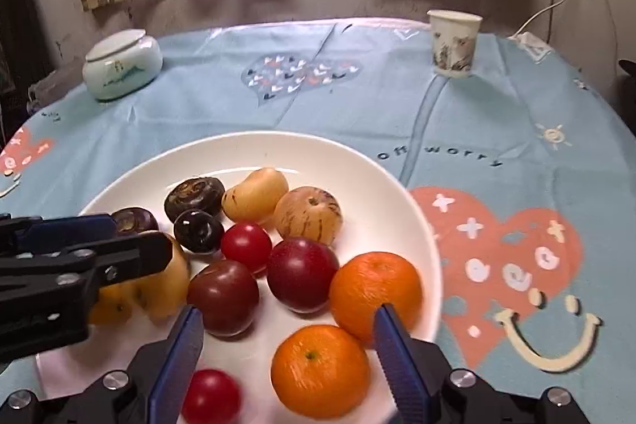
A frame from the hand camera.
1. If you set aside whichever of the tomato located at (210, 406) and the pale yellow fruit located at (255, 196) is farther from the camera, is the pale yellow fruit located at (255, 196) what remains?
no
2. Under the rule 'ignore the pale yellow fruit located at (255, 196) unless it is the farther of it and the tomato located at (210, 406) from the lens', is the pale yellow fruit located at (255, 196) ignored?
no
